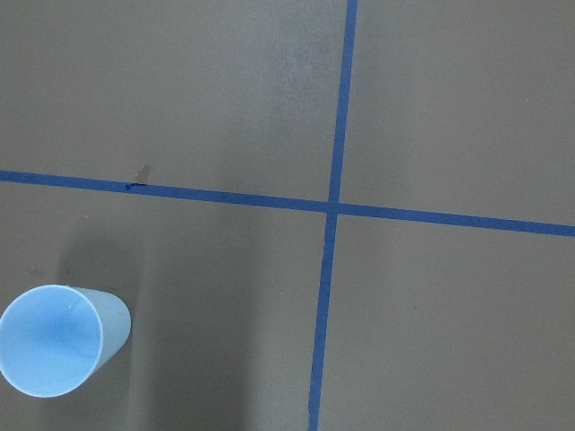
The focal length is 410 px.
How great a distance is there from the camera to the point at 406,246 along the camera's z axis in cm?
37.7

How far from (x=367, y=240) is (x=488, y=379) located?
16.1 cm

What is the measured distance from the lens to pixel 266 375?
36.4 cm

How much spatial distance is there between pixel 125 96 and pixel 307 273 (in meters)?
0.239

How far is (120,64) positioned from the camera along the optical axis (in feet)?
1.297

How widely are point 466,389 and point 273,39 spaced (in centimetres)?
36.6

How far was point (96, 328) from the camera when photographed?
1.193 feet

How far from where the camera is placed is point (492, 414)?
0.362 meters

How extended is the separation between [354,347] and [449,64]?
0.919 feet

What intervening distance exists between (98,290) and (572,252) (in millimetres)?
432

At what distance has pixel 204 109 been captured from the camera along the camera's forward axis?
390 mm

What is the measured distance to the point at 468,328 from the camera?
1.212 ft

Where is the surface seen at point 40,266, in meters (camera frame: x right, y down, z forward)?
(-0.223, 0.047, 0.374)

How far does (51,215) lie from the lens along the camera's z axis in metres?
0.379

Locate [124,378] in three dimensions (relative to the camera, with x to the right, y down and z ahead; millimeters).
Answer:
(-143, 145, 364)

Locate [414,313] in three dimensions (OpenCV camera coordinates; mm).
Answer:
(113, 89, 371)

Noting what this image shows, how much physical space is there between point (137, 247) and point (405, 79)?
0.296 m

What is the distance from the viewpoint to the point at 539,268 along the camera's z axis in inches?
14.78
